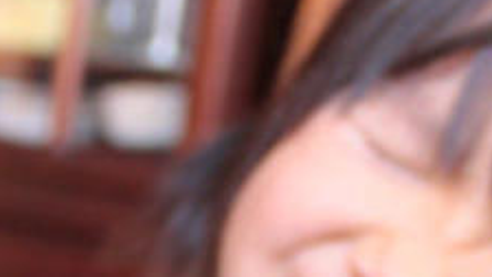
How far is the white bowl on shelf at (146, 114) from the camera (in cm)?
284.2
